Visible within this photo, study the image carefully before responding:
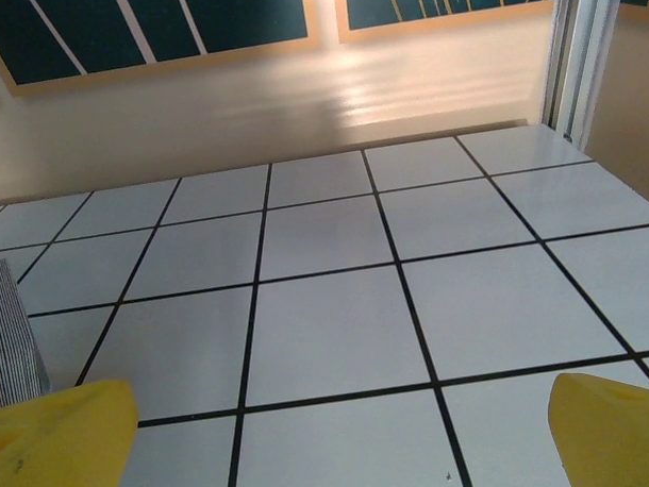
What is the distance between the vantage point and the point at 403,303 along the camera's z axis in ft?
0.85

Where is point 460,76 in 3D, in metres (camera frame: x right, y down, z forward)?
(0.148, -0.183, 0.455)

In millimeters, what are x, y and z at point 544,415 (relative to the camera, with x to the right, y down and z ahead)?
(100, 79, 189)

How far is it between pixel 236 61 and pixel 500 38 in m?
0.28

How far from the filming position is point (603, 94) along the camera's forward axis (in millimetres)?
421

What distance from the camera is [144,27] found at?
41.6 centimetres

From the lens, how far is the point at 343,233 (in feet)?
1.09

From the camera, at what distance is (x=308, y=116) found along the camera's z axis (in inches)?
18.52

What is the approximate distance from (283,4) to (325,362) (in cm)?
35.3

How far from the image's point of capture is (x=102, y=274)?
33.2 centimetres

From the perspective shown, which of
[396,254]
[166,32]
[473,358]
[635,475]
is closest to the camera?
[635,475]

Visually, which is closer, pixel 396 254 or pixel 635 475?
pixel 635 475

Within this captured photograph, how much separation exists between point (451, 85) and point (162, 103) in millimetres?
317

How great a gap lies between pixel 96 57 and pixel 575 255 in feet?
1.54

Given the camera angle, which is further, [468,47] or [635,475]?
[468,47]

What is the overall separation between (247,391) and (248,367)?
1.6 centimetres

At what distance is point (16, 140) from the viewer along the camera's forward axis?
18.37 inches

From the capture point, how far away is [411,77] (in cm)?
45.3

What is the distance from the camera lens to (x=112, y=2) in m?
0.40

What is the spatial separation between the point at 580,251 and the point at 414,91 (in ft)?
0.87

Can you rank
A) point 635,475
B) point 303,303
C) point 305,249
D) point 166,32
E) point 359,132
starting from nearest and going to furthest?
point 635,475 → point 303,303 → point 305,249 → point 166,32 → point 359,132

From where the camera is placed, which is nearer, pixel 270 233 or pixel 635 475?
pixel 635 475

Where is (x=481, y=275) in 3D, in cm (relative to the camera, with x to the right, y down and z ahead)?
(10.1, 2.1, 27.0)
